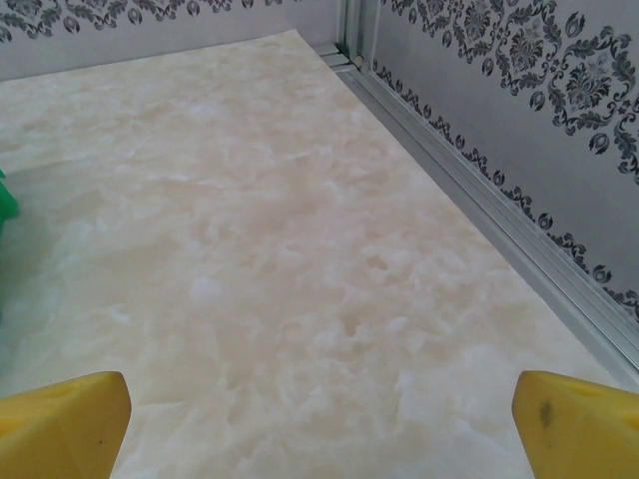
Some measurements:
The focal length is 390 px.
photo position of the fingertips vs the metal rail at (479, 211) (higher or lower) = lower
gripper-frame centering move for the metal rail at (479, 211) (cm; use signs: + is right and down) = +12.7, +3.9
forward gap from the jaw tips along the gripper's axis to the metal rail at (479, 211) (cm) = 22.0
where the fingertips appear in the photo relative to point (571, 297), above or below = below
